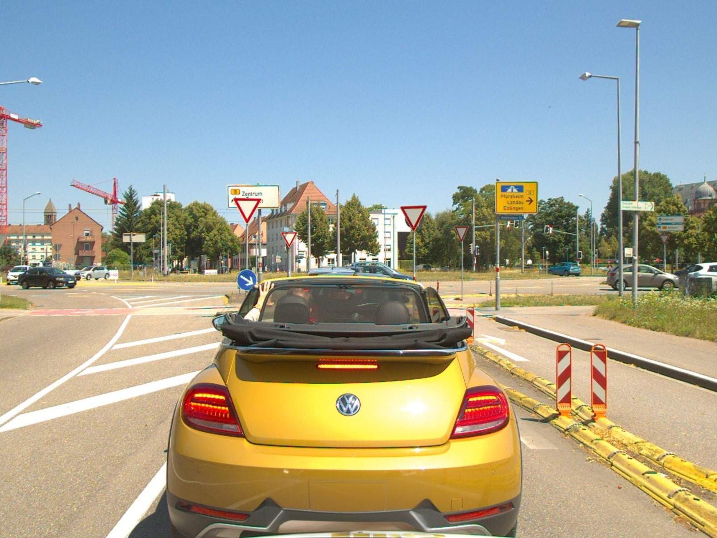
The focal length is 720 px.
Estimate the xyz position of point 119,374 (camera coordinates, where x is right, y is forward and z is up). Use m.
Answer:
(-3.44, 10.40, -1.45)

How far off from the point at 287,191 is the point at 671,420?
762 inches

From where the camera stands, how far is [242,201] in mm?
21163

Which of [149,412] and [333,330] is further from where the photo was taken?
[149,412]

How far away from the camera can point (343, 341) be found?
3.63m

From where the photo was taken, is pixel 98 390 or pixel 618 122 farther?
pixel 618 122

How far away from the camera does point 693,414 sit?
25.9 feet

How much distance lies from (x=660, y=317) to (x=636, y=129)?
21.2ft

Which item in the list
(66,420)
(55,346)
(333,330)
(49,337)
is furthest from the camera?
(49,337)

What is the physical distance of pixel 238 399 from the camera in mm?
3340

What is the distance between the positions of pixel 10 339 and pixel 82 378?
7.71 metres

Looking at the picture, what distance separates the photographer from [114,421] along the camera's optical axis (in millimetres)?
7147

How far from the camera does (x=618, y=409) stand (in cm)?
767

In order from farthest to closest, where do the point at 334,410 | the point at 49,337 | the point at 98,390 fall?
1. the point at 49,337
2. the point at 98,390
3. the point at 334,410

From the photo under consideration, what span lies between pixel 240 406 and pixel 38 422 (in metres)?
4.78

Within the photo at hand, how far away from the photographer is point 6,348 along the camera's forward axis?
1489 centimetres

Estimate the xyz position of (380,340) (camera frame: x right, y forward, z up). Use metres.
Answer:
(0.11, 3.64, -0.34)

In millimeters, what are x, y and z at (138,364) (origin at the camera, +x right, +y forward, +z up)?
(-3522, 11558, -1459)

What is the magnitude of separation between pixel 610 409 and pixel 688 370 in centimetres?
324

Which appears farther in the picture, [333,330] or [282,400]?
[333,330]

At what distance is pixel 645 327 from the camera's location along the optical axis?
16890mm

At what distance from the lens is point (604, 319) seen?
19.1m

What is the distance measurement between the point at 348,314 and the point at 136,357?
889cm
